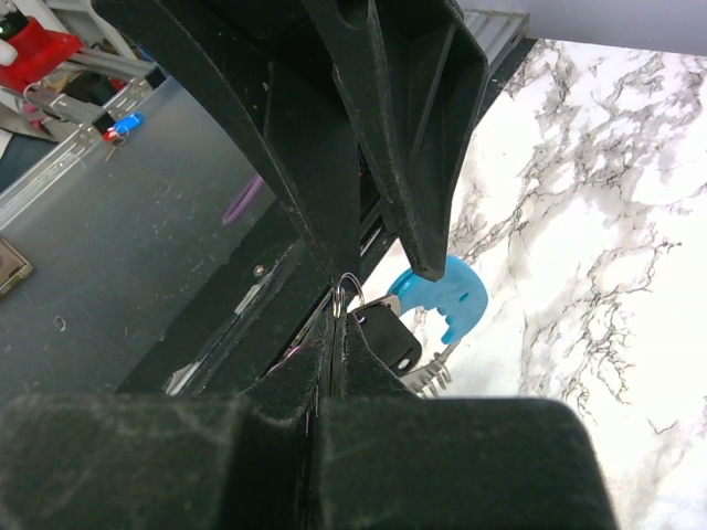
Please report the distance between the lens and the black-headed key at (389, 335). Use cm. 16.4 cm
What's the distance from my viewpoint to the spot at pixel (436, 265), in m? 0.136 m
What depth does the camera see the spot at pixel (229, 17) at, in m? 0.131 m
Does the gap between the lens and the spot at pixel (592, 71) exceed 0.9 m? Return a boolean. False
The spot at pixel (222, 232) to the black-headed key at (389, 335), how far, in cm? 37.5 cm
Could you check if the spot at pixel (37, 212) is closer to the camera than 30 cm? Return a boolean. False
